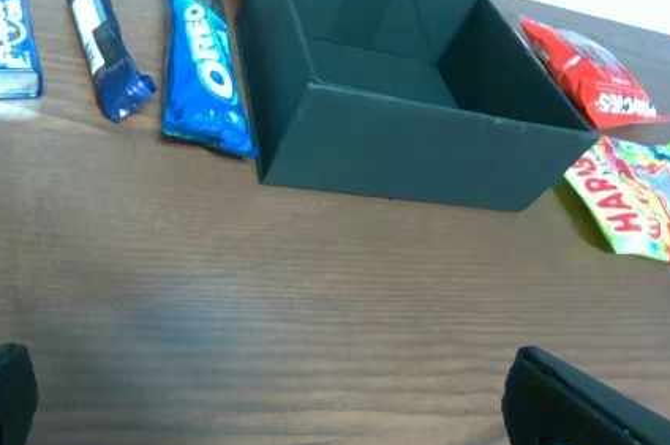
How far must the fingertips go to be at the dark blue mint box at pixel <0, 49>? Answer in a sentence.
Measured from the fingertips, the dark blue mint box at pixel <0, 49> is 27.0 centimeters away.
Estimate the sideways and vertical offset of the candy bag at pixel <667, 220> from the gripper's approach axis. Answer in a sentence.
Aligning the claw with the candy bag at pixel <667, 220> in the gripper's own frame takes 31.1 centimeters to the right and 12.1 centimeters down.
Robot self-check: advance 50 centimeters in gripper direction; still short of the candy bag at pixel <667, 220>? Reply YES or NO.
NO
